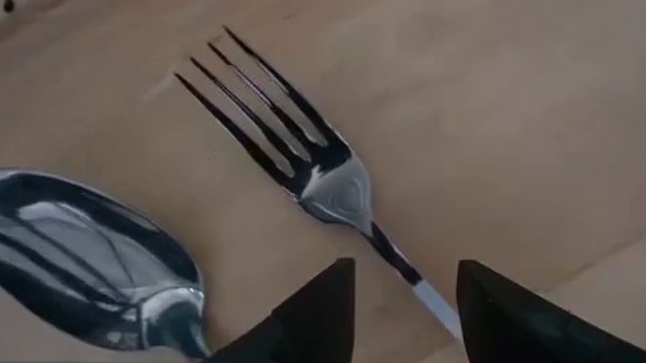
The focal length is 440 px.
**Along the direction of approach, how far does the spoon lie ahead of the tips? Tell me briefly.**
0.6 centimetres.

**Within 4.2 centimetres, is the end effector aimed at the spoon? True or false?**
False.

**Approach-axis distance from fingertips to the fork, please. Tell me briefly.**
Close to 1.9 centimetres.

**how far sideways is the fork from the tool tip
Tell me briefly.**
Should be 2.8 centimetres to the left.

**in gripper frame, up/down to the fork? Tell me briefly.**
Go 2.2 centimetres up.

